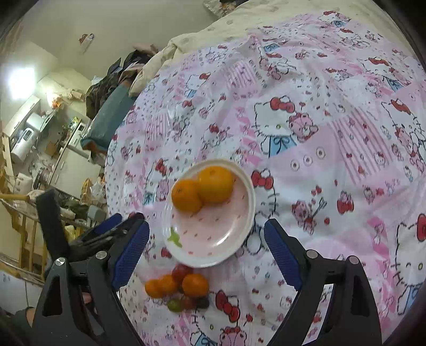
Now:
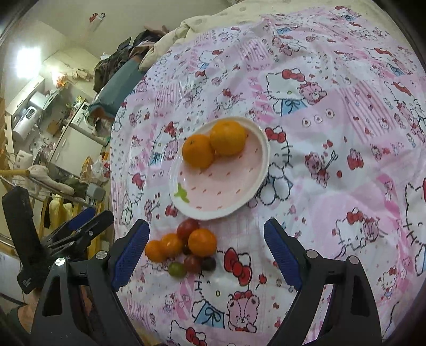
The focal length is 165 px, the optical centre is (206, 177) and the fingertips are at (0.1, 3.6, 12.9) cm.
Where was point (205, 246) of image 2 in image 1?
[198, 288]
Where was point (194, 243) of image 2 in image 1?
[188, 287]
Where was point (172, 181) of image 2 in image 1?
[165, 225]
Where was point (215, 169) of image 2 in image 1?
[205, 214]
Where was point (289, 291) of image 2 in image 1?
[272, 329]
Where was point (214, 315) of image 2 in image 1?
[209, 344]
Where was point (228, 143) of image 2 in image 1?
[214, 193]
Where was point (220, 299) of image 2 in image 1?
[213, 332]
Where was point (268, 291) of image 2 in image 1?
[254, 328]
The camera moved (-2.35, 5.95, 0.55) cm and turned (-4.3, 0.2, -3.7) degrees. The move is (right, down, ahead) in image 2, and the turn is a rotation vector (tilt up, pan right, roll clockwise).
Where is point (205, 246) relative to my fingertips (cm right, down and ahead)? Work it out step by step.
Match in image 1: (198, 288)
Lens distortion: too large to triangulate
Depth ≈ 21.8 cm
Right of the camera ≈ -0.2 cm
Down from the camera ≈ 9.7 cm
Offset = (right, down, depth) - fingertips = (-0.2, 9.7, 21.8) - (0.1, 3.6, 12.9) = (-0.3, 6.1, 8.9) cm
Would the fingertips close on that exact spot? no
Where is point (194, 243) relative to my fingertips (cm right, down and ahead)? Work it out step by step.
Match in image 1: (188, 287)
Lens distortion: too large to triangulate
Depth ≈ 22.3 cm
Right of the camera ≈ -1.7 cm
Down from the camera ≈ 9.5 cm
Offset = (right, down, depth) - fingertips = (-1.7, 9.5, 22.3) - (0.1, 3.6, 12.9) = (-1.8, 5.9, 9.4) cm
Would the fingertips close on that exact spot? no
